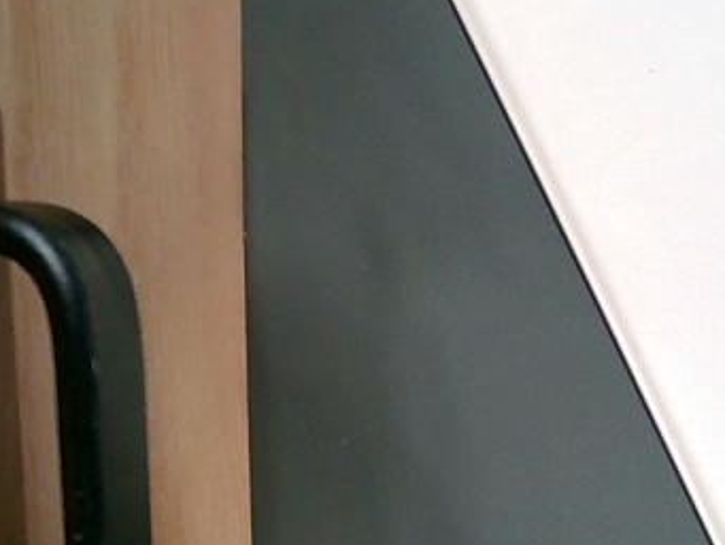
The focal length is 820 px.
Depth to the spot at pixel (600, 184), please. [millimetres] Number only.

355

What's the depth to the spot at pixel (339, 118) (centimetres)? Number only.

39.7

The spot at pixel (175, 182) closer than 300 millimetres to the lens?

Yes.

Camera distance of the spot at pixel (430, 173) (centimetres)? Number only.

38.4

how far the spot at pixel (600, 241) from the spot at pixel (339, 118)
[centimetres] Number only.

13.6

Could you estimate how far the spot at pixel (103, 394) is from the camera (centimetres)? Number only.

11.7

